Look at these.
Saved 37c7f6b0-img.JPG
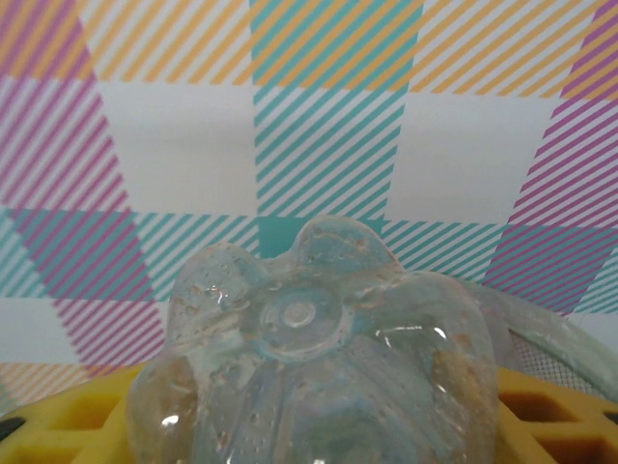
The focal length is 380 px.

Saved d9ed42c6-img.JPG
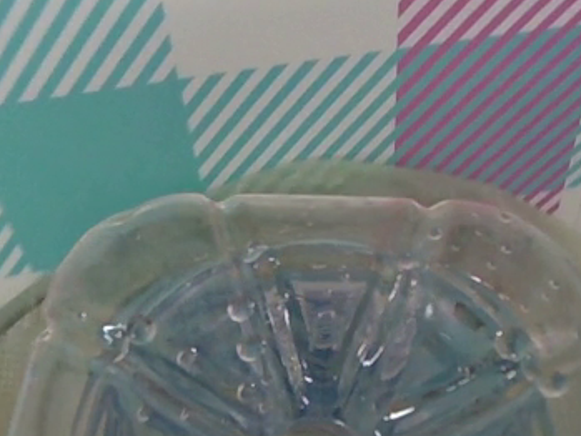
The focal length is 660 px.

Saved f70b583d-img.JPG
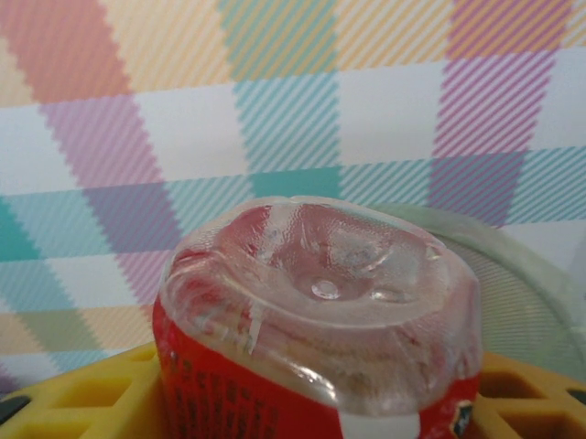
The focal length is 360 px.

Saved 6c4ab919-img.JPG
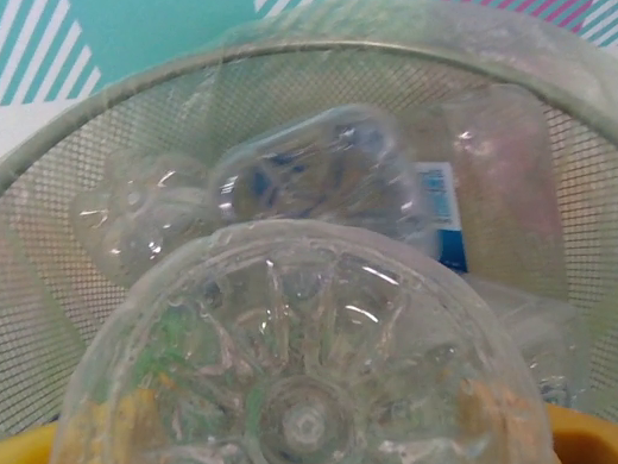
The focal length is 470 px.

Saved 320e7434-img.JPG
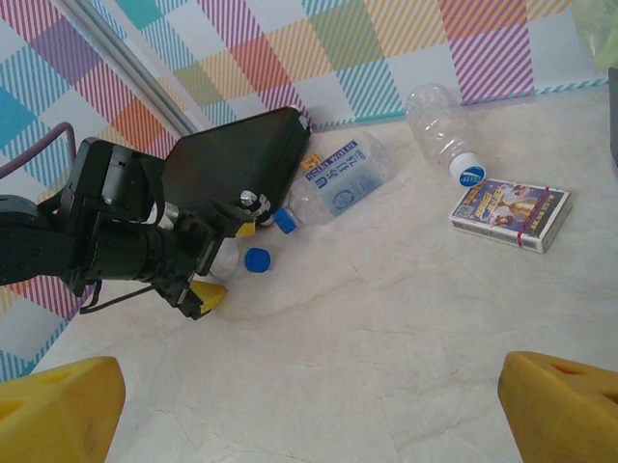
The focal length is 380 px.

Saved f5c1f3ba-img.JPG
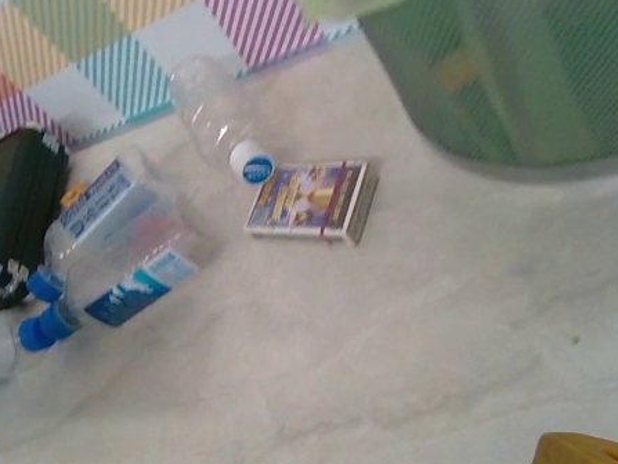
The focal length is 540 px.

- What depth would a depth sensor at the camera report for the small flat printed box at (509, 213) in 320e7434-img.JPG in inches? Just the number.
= 13.7
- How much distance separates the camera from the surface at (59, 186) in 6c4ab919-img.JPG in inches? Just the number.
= 7.8
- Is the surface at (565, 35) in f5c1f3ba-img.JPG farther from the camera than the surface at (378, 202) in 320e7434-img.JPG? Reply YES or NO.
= NO
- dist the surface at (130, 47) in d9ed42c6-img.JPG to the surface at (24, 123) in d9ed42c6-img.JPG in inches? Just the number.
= 2.1
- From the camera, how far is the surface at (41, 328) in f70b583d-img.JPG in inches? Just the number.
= 19.4
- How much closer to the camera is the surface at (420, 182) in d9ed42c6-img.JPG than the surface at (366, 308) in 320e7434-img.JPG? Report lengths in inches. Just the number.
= 4.7
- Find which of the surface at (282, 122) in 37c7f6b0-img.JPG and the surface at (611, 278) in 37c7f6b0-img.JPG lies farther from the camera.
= surface at (611, 278) in 37c7f6b0-img.JPG
